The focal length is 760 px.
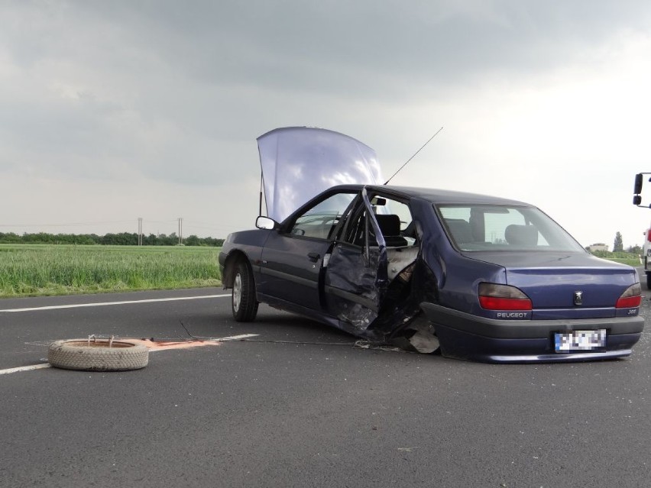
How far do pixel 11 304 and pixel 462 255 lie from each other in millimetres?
7937

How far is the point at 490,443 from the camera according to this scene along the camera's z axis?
13.7 ft

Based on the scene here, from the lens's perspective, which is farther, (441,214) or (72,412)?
(441,214)

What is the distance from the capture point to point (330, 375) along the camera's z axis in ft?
19.6

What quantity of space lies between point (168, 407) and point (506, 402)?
7.32 ft

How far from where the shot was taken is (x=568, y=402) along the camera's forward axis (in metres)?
5.21

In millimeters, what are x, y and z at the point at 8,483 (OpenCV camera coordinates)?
(-1395, 1053, 3365)

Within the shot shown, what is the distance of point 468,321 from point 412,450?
2405mm

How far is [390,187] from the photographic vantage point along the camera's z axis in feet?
25.6

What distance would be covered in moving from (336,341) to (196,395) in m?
2.80

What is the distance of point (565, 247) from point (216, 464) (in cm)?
461

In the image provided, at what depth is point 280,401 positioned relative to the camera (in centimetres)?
506

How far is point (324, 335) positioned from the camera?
8.24 m

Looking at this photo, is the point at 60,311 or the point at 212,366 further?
the point at 60,311

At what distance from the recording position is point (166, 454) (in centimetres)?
384

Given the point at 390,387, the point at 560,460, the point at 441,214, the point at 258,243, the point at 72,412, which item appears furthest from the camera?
the point at 258,243

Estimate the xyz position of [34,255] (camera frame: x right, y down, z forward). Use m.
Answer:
(-8.98, 0.35, 23.53)

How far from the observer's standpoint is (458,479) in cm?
356

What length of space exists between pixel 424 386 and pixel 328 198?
10.4 feet

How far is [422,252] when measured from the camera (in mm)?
6832

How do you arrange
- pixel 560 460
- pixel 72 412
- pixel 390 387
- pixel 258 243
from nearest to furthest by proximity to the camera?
pixel 560 460 < pixel 72 412 < pixel 390 387 < pixel 258 243

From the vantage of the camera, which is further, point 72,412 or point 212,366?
point 212,366

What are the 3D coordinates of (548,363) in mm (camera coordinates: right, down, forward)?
(1886, 1006, 6449)
